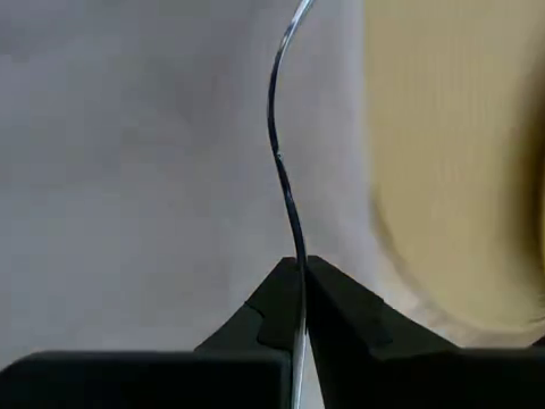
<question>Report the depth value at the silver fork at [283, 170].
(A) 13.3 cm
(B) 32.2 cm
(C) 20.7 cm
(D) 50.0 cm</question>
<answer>A</answer>
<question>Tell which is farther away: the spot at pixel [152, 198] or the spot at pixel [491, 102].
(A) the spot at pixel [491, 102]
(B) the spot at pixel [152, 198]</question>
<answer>A</answer>
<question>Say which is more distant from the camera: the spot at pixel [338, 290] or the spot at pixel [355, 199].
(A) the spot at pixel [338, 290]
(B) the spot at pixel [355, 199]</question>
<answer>B</answer>
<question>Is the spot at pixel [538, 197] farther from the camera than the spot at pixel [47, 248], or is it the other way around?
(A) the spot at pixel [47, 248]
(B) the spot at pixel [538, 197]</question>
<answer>B</answer>
